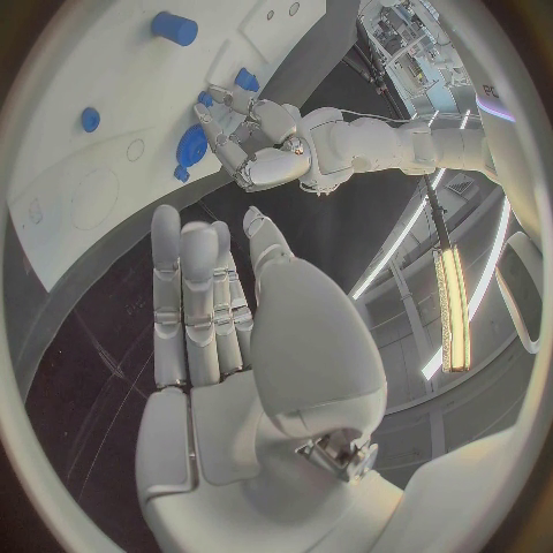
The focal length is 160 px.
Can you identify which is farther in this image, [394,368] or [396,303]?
[396,303]

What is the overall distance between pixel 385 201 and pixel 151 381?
160.2cm

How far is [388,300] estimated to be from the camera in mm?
2351

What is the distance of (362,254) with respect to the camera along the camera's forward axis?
3.474ft

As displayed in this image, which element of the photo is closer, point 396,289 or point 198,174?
point 198,174

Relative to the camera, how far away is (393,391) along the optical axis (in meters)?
1.499

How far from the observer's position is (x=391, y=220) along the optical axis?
0.924 meters

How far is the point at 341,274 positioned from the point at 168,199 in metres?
1.176

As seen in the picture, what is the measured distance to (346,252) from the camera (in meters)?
1.064

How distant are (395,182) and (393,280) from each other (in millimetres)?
2230

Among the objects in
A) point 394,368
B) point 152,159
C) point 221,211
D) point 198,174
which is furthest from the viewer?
point 394,368

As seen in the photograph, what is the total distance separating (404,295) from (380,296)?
646 mm

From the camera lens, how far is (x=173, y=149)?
171 mm

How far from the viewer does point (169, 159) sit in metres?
0.179

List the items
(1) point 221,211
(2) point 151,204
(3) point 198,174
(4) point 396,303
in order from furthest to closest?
1. (4) point 396,303
2. (1) point 221,211
3. (3) point 198,174
4. (2) point 151,204

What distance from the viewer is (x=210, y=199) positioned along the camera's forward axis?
2.763 ft

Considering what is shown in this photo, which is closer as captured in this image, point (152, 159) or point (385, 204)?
point (152, 159)

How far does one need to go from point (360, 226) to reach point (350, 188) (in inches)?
9.09

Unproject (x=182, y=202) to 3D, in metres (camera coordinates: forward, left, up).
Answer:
(0.302, 0.197, 0.132)

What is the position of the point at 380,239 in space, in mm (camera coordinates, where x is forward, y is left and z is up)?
(993, -827, 224)

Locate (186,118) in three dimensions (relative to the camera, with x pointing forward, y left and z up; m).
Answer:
(0.148, 0.112, 0.168)

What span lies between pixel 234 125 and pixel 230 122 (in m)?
0.021

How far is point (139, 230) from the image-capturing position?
0.214 metres
